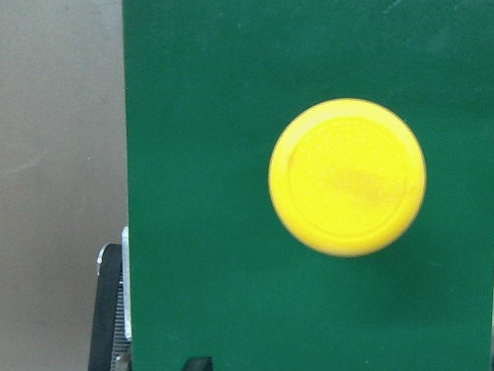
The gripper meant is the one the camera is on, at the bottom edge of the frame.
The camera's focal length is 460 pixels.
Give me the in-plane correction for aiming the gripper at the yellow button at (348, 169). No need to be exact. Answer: Left by 2 millimeters; up by 68 millimeters.
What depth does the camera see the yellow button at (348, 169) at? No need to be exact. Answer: 138 millimeters.
